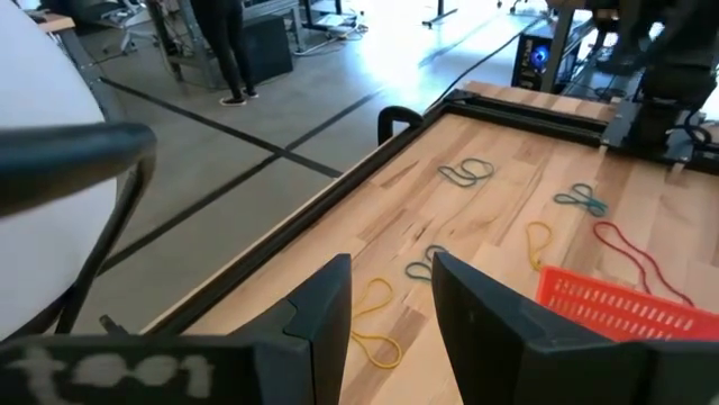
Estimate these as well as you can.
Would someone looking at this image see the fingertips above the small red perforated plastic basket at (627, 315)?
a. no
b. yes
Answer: b.
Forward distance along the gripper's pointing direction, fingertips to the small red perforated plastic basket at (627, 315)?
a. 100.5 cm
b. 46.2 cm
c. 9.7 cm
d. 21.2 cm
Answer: d.
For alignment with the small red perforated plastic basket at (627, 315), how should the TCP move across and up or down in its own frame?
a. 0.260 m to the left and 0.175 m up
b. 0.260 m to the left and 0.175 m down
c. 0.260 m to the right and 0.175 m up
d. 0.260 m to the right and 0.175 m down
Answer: d.
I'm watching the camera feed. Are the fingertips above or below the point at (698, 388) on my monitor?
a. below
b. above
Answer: b.
